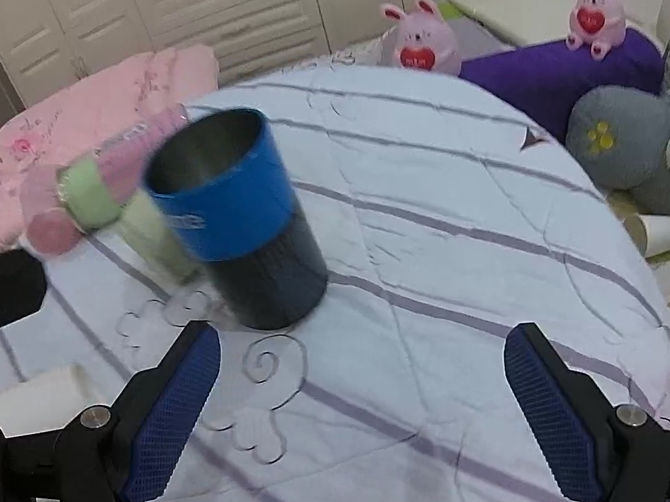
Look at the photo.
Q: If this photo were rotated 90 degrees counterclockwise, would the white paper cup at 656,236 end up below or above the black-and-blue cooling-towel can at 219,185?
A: above
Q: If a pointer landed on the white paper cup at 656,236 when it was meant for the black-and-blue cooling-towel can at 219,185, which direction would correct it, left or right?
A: left
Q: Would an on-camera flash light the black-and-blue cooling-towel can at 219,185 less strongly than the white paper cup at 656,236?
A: no
